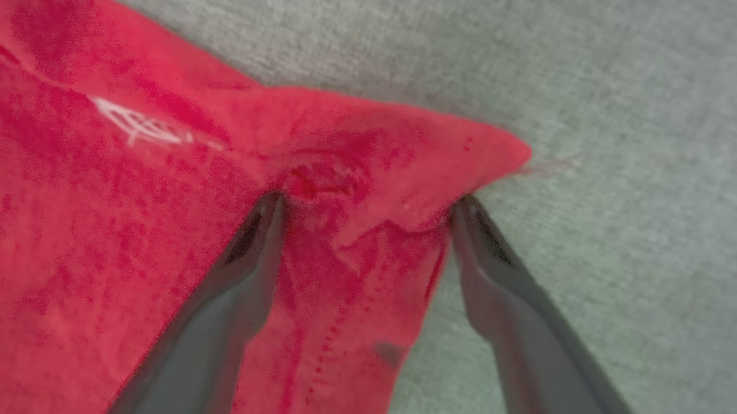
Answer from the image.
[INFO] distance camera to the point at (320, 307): 10.1 cm.
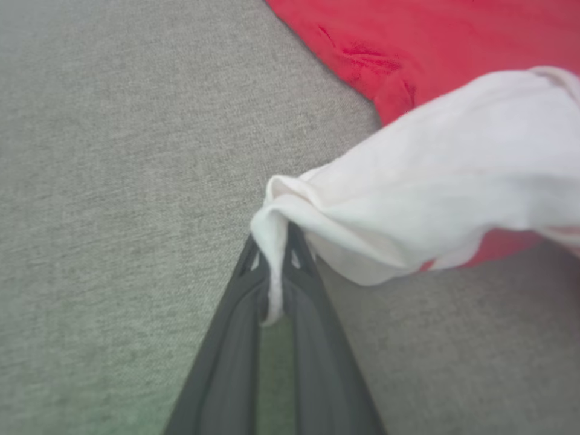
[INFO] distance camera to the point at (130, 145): 13.2 cm.
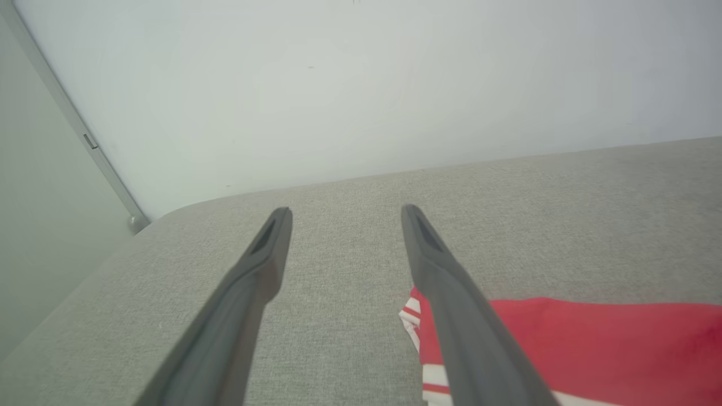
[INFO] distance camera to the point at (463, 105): 55.8 cm.
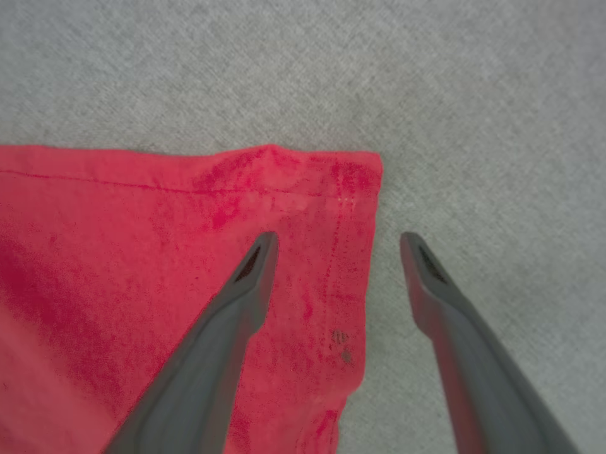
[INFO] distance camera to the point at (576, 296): 13.9 cm.
